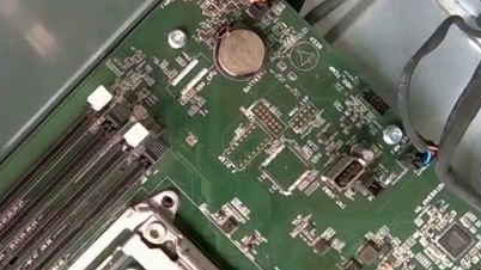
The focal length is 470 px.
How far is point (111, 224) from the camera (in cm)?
20.4
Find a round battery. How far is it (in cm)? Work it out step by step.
Position in the image: (239, 51)
Edges: (215, 52), (266, 52)
Size in pixels = 266 − 215 = 51 px
Physical size ≈ 2.1 cm
Depth = focal length × physical size / size in pixels = 470 × 2.1 / 51 = 19.4 cm
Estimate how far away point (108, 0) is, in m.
0.16
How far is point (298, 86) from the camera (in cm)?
20.3
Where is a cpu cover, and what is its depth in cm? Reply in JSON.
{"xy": [170, 246], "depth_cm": 19.9}
